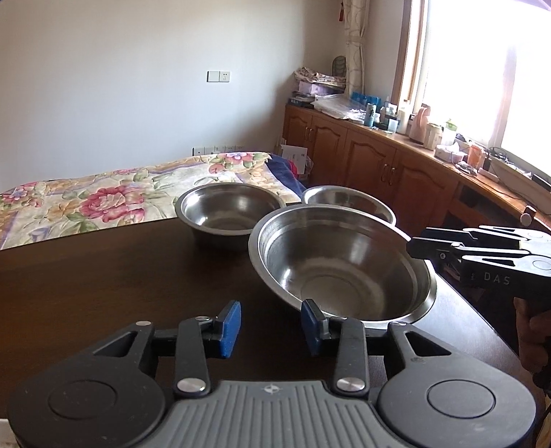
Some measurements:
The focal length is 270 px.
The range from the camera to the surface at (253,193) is 0.365 m.
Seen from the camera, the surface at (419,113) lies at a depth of 1.305 m.
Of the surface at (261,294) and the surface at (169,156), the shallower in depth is the surface at (261,294).
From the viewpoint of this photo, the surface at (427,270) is 0.213 m away.
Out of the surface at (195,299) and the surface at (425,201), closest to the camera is the surface at (195,299).
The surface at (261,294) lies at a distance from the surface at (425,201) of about 1.189 m.
